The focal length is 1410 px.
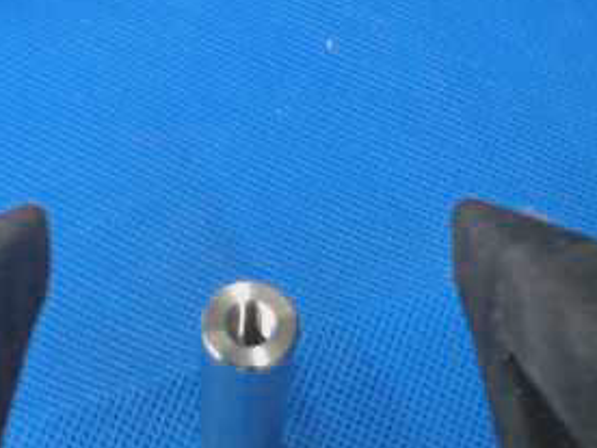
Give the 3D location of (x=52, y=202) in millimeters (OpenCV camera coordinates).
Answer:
(-40, -4, 230)

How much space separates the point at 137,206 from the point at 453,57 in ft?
0.212

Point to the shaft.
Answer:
(243, 397)

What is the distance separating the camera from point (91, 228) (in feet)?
0.747

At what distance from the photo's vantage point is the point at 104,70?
24.6 centimetres

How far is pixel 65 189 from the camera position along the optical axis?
232 millimetres

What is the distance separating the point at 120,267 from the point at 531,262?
0.364 ft

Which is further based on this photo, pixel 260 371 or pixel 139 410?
pixel 139 410

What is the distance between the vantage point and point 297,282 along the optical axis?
0.224 m

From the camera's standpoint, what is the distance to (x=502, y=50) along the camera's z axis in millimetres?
254

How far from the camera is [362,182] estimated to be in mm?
236

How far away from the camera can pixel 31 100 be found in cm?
24.1

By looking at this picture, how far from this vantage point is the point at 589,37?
25.7 centimetres

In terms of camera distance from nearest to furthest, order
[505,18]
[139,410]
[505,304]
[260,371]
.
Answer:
[505,304] < [260,371] < [139,410] < [505,18]

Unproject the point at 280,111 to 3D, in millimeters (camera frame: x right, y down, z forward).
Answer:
(-3, -20, 243)

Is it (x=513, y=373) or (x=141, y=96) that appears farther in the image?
(x=141, y=96)

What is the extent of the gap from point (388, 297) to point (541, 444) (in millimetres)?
93

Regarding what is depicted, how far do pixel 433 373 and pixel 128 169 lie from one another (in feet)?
0.201
